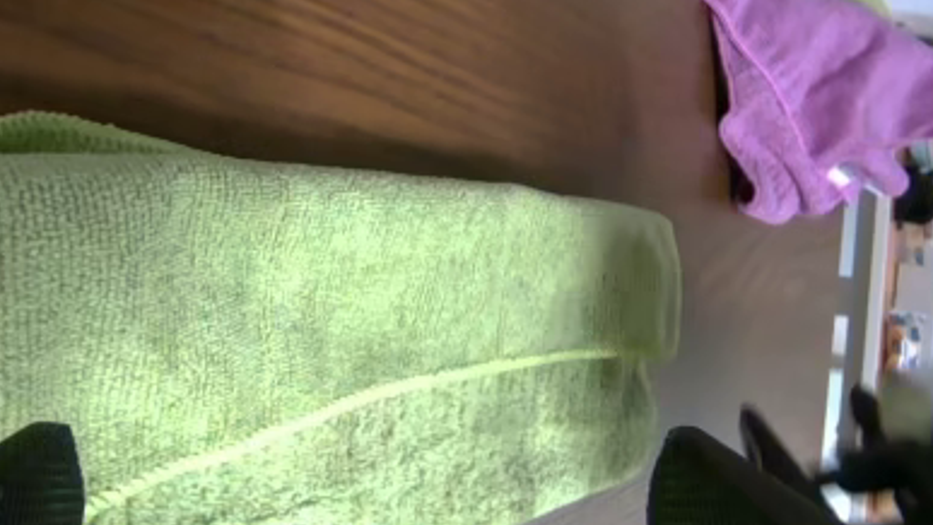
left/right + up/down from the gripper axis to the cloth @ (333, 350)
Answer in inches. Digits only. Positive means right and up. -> (-0.2, -2.0)
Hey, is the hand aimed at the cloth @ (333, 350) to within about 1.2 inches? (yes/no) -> No
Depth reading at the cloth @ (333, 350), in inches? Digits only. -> 7.6
